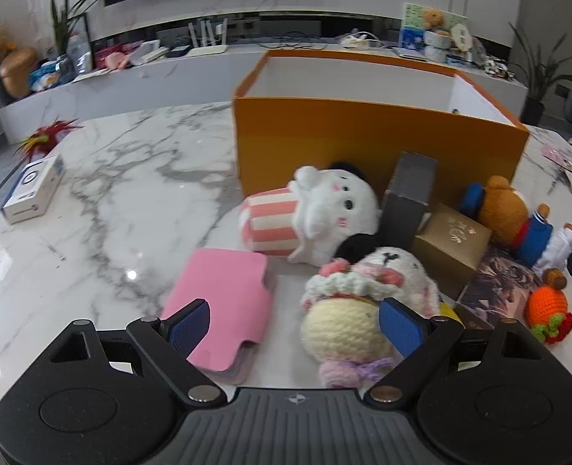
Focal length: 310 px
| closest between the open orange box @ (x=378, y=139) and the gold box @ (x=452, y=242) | the gold box |
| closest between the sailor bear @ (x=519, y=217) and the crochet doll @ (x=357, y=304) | the crochet doll |
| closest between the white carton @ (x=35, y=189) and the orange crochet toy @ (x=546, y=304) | the orange crochet toy |
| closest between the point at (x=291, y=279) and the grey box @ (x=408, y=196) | the grey box @ (x=408, y=196) |
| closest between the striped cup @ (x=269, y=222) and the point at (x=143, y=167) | the striped cup @ (x=269, y=222) |
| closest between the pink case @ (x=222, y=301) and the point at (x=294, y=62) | the pink case @ (x=222, y=301) |
